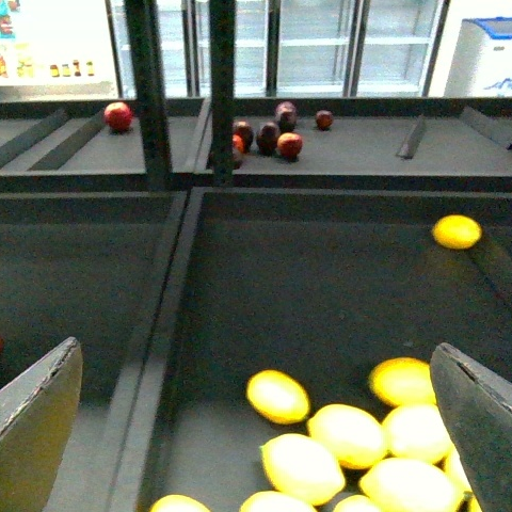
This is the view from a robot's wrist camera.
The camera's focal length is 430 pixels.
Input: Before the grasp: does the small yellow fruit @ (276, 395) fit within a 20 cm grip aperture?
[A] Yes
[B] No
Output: [A]
